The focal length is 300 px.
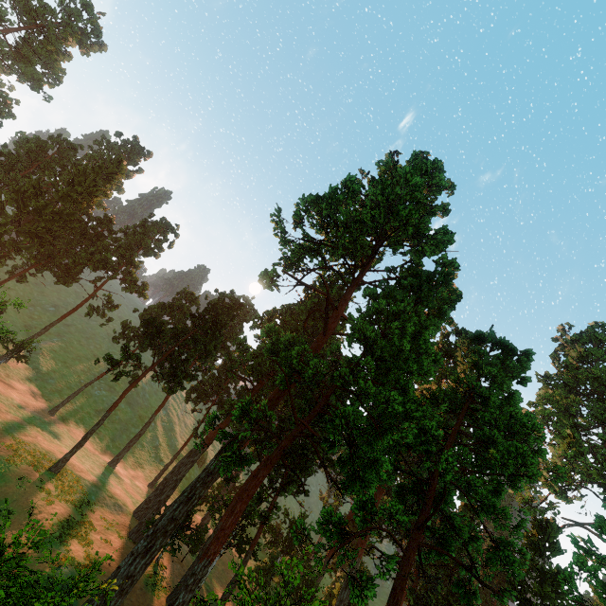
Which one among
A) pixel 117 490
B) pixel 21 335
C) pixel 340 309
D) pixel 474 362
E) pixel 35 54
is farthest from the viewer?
pixel 35 54

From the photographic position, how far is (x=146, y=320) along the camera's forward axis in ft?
104

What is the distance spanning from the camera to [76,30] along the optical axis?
63.5 metres

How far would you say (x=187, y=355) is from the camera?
36.1 m

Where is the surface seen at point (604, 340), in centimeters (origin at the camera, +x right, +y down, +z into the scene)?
(4840, 600, 4862)

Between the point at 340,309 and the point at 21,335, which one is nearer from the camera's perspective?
the point at 340,309

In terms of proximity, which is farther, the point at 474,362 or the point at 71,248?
the point at 71,248

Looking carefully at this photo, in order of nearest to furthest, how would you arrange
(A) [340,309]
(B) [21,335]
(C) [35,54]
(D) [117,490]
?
(A) [340,309] < (D) [117,490] < (B) [21,335] < (C) [35,54]

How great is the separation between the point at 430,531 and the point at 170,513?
53.3 feet

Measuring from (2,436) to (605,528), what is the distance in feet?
134

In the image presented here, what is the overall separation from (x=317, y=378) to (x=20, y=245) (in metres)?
46.2

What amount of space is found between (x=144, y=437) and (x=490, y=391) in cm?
5557

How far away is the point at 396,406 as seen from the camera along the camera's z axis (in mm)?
15492

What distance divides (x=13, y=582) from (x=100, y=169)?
52.7 m

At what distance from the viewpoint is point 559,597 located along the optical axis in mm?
28953

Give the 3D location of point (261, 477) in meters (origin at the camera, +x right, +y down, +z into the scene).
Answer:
(-2.09, 8.87, 15.38)

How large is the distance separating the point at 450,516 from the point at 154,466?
4947 cm

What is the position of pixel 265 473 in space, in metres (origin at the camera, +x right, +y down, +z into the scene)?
(-1.92, 8.77, 15.55)

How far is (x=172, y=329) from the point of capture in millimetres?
35375

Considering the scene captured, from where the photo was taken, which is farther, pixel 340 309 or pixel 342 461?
pixel 340 309

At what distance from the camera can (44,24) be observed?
58.2 metres

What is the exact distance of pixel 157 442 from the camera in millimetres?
56156

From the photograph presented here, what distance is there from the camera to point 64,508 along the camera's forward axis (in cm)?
2428
